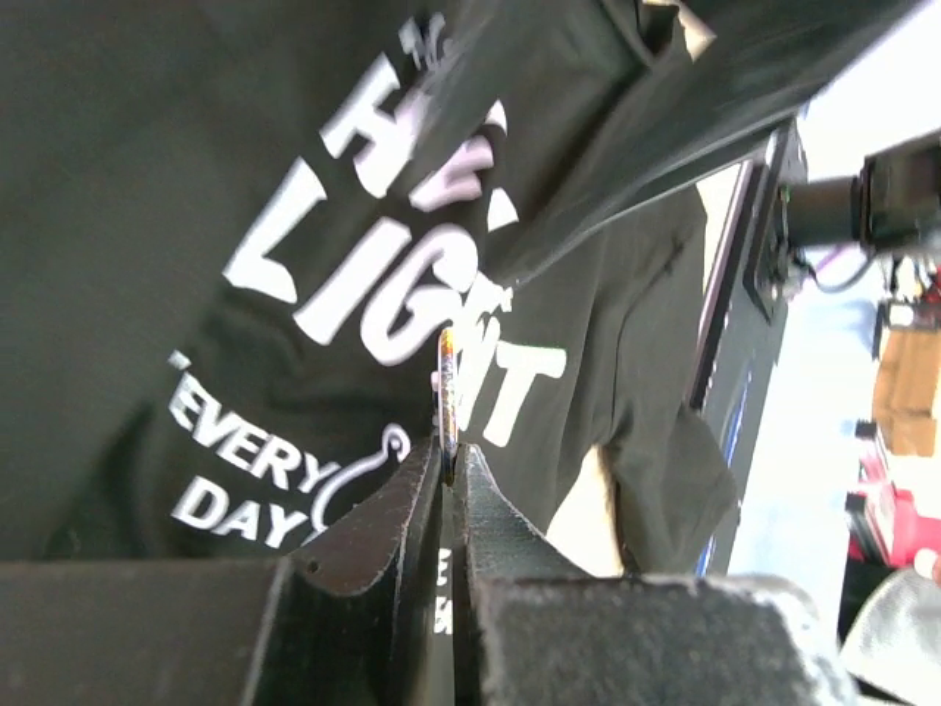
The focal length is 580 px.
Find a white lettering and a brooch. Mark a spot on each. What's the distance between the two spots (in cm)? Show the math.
White lettering: pixel (368, 280), depth ≈ 19.7 cm
Brooch: pixel (446, 380), depth ≈ 14.6 cm
Gap in the image plane ≈ 4.4 cm
Depth gap = 19.7 − 14.6 = 5.1 cm
Total distance = √(gap in the image plane² + depth gap²) = √(4.4² + 5.1²) = 6.7 cm
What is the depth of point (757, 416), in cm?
50.7
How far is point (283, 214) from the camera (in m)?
0.171
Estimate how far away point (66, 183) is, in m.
0.129
